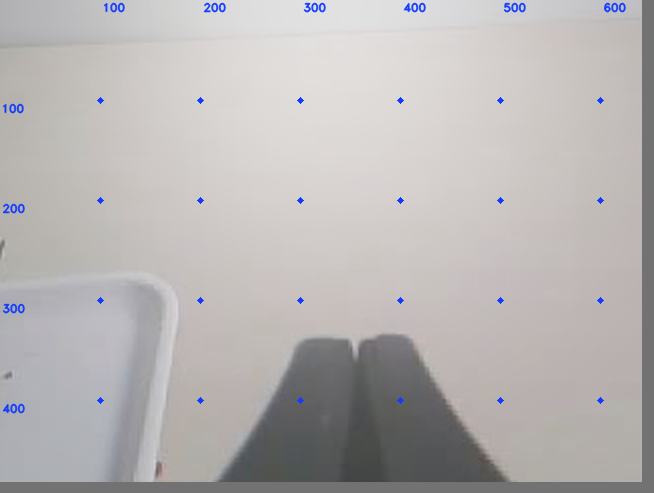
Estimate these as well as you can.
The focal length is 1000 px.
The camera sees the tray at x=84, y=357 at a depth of 42 centimetres.
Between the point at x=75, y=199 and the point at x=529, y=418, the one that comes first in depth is the point at x=529, y=418.
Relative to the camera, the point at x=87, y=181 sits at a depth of 54 centimetres.
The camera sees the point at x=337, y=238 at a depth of 48 centimetres.
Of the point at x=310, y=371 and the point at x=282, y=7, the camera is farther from the point at x=282, y=7.
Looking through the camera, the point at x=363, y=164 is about 53 centimetres away.
